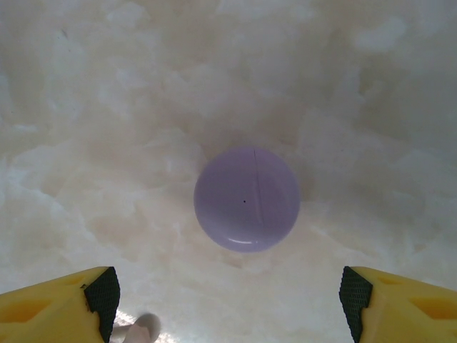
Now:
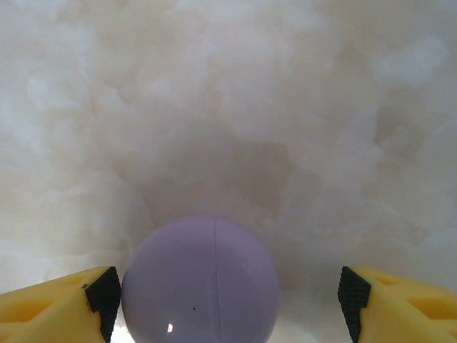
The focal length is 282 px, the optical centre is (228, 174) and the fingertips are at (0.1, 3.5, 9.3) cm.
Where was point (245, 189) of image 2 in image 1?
[271, 132]
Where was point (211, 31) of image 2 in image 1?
[240, 27]
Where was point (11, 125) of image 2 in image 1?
[105, 103]
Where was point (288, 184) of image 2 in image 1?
[301, 126]
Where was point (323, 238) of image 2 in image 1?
[328, 162]
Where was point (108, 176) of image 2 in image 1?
[174, 132]
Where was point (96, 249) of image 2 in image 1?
[169, 182]
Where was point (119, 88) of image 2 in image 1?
[179, 70]
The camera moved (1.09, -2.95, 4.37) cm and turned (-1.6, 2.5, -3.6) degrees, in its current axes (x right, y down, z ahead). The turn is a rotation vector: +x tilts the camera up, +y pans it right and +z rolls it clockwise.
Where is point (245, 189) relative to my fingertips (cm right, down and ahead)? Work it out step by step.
Match in image 1: (271, 132)
Lens distortion: small
With the camera's turn undone = (271, 132) rotated by (1.6, -2.5, 3.6) degrees = (261, 127)
Disparity in y = 127 - 189 = -62 px
Pixels from centre = 127 - 174 = -47 px
Depth = (focal length * move down - pixels from centre * move ahead) / disparity = (282 * (-2.95) - (-47) * 4.37) / (-62) = (-831.9 - (-205.39)) / (-62) = -626.51 / (-62) = 10.1 cm
Right of the camera = (x - centre x) * depth / focal length = (245 - 228) * 10.1 / 282 = 0.6 cm
Down from the camera = (y - centre y) * depth / focal length = (189 - 174) * 10.1 / 282 = 0.5 cm
From the fingertips = (right, down, depth) - fingertips = (0.6, 0.5, 10.1) - (0.1, 3.5, 9.3) = (0.5, -3.0, 0.8) cm
Between the fingers? no
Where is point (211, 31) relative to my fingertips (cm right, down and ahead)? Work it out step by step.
Match in image 1: (240, 27)
Lens distortion: small
With the camera's turn undone = (240, 27) rotated by (1.6, -2.5, 3.6) degrees = (237, 18)
Disparity in x = 237 - 211 = 26 px
Pixels from centre = 237 - 228 = 9 px
Depth = (focal length * move right - pixels from centre * move ahead) / disparity = (282 * 1.09 - 9 * 4.37) / 26 = (307.38 - 39.33) / 26 = 268.05 / 26 = 10.3 cm
Right of the camera = (x - centre x) * depth / focal length = (211 - 228) * 10.3 / 282 = -0.6 cm
Down from the camera = (y - centre y) * depth / focal length = (31 - 174) * 10.3 / 282 = -5.2 cm
From the fingertips = (right, down, depth) - fingertips = (-0.6, -5.2, 10.3) - (0.1, 3.5, 9.3) = (-0.7, -8.7, 1.0) cm
Between the fingers? no
